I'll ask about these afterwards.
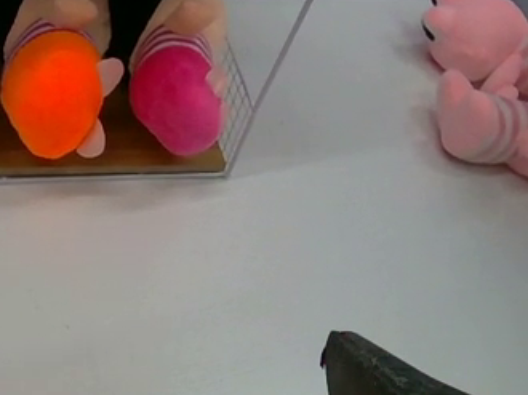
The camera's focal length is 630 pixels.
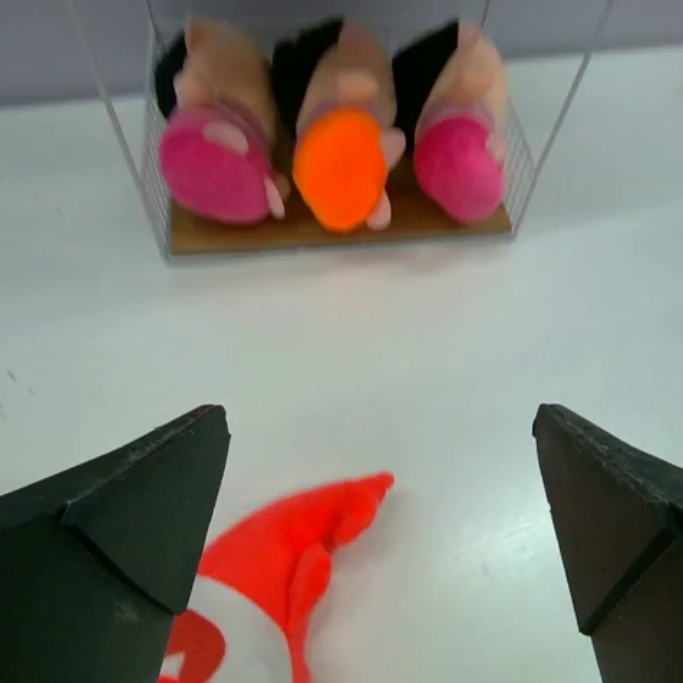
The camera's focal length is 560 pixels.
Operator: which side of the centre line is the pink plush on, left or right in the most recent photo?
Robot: right
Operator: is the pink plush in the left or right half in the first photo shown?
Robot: left
